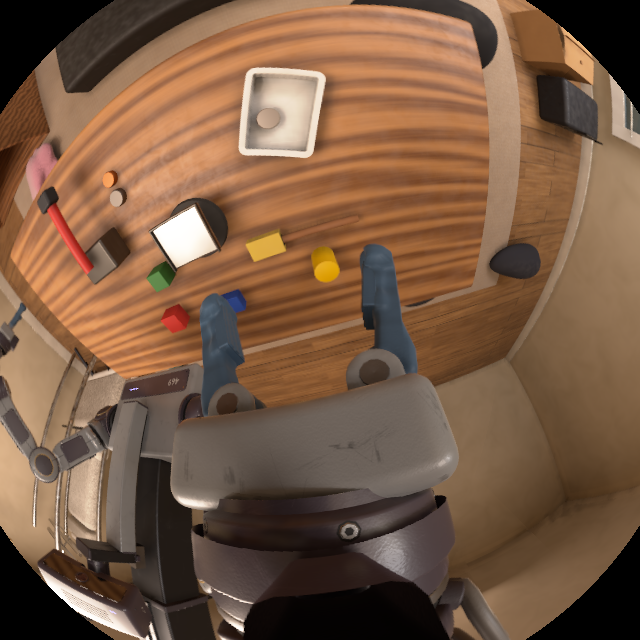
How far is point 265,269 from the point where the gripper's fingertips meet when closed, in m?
0.459

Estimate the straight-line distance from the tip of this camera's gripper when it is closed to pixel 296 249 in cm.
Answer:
43.1

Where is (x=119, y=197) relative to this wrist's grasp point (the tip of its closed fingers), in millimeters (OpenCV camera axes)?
(-431, -252, 196)

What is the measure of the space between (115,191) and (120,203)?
0.108 feet

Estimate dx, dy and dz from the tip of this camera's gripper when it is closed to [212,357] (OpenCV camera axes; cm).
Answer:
(-3.1, 3.6, -3.1)

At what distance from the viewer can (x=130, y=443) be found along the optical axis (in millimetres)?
283

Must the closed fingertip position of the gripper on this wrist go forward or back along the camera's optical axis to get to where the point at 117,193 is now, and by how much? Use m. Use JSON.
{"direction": "forward", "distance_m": 0.188}

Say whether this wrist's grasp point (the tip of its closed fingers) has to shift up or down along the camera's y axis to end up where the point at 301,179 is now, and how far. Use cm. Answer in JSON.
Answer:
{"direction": "up", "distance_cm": 26.6}

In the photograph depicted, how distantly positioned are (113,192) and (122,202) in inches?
1.43

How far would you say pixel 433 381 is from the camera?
119.54 inches

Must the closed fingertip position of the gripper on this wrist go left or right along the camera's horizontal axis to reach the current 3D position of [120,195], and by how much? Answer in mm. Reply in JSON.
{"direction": "left", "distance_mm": 426}

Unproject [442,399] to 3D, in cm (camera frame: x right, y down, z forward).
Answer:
(188.0, 122.0, 302.9)

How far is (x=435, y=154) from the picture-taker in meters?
0.373

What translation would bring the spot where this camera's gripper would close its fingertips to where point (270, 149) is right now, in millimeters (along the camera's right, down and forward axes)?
(-74, -286, 205)

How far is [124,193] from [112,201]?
0.037 metres

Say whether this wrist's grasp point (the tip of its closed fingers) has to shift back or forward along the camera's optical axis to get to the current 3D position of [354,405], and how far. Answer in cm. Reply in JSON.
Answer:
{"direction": "back", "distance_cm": 7.4}

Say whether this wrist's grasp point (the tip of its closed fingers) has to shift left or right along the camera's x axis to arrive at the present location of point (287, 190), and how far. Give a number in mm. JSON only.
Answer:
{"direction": "left", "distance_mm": 52}

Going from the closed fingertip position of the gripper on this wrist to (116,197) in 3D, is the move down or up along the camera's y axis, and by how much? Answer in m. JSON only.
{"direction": "up", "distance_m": 0.254}

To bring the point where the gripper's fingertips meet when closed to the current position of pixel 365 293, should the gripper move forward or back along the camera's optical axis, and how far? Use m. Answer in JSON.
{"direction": "back", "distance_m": 0.030}

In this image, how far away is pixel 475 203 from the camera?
0.461 meters
